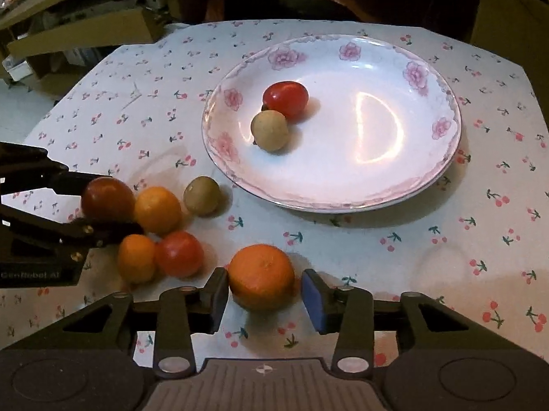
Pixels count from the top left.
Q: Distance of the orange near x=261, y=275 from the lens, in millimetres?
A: 134 mm, roughly.
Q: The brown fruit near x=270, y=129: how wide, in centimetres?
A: Close to 2.6 cm.
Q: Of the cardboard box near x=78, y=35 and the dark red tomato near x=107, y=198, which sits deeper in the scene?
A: The cardboard box, I'd say.
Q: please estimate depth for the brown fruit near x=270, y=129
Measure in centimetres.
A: Maybe 20.3 cm.
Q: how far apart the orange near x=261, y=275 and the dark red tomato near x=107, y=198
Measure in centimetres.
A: Best guess: 12.6 cm.
